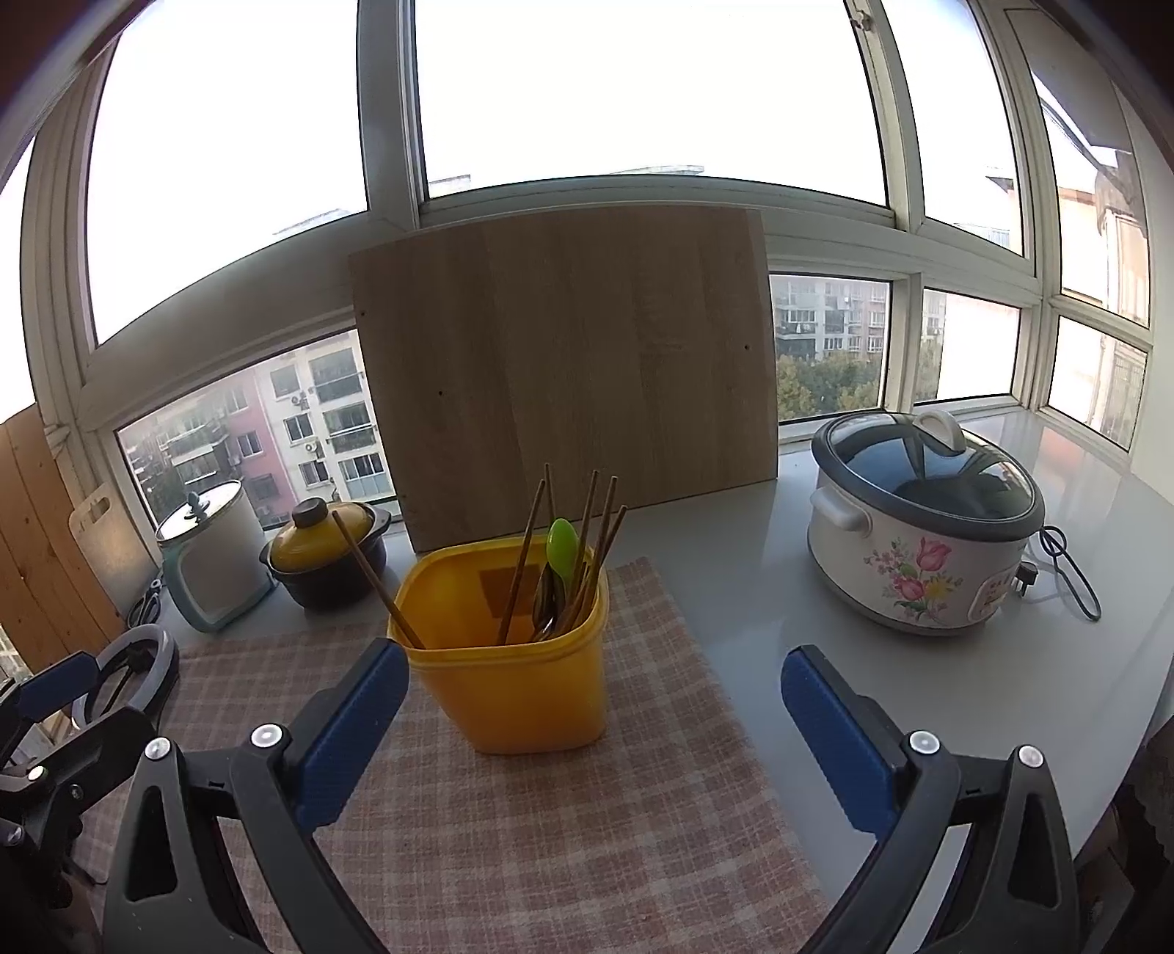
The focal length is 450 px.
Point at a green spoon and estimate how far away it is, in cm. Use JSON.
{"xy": [564, 547], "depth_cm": 32.2}
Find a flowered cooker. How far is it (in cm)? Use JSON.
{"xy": [925, 544], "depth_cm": 29.9}
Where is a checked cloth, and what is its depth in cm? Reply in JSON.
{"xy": [557, 823], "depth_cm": 26.8}
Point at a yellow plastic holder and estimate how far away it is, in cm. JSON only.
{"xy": [513, 661], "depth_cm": 24.1}
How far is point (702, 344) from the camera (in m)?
0.56
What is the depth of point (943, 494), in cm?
35.4
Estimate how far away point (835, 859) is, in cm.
20.5
